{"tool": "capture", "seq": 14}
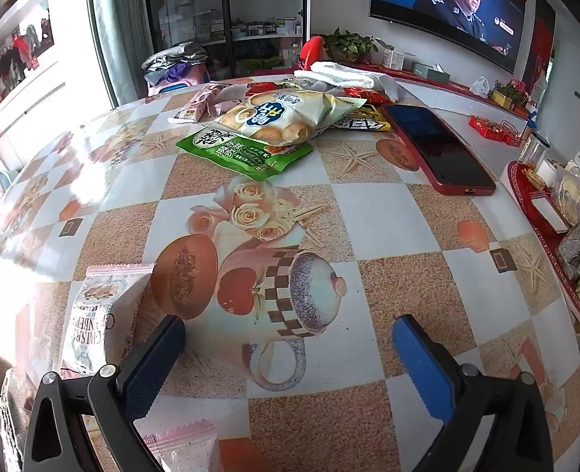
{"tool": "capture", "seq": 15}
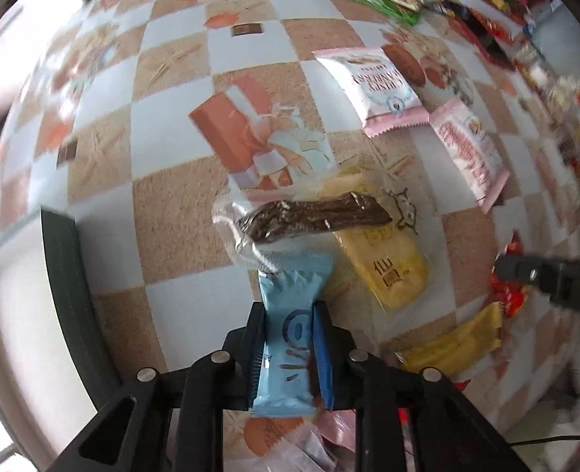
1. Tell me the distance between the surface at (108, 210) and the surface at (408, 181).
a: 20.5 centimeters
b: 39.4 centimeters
a: 20.5 centimeters
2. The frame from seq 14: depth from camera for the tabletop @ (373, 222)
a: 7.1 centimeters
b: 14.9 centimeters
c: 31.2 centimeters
b: 14.9 centimeters
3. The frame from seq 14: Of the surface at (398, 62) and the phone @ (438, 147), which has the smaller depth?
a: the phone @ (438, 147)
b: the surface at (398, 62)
a: the phone @ (438, 147)
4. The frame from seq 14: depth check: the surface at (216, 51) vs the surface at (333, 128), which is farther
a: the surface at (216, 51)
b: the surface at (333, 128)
a: the surface at (216, 51)
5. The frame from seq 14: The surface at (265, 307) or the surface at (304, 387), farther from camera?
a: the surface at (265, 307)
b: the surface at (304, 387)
a: the surface at (265, 307)
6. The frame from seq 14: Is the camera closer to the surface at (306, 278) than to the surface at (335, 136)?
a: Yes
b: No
a: Yes
